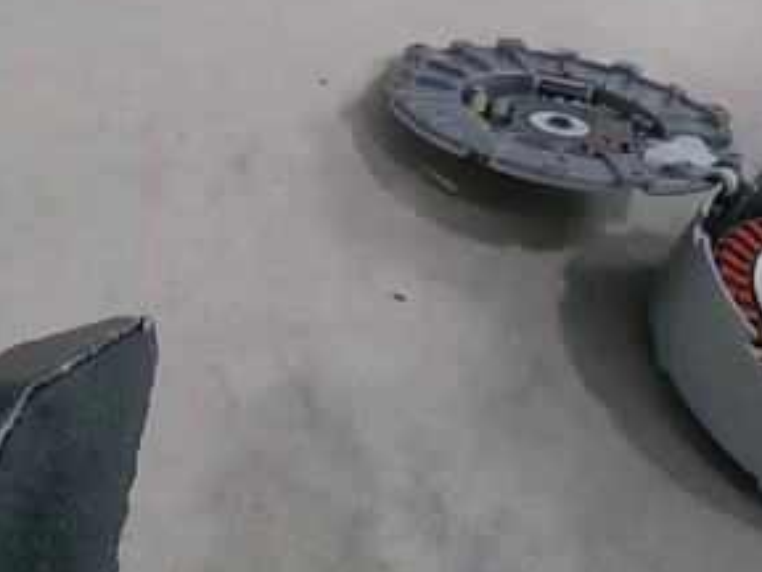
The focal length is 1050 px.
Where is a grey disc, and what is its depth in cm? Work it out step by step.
Position in the image: (564, 120)
Endpoints: (391, 82), (737, 156)
Span in the image = √((737 - 391)² + (156 - 82)²) = 354 px
Real span ≈ 7.8 cm
Depth = focal length · real span / span in the image = 1050 · 7.8 / 354 = 23.1 cm
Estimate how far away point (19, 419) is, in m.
0.073
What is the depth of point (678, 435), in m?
0.197
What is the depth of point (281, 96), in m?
0.231
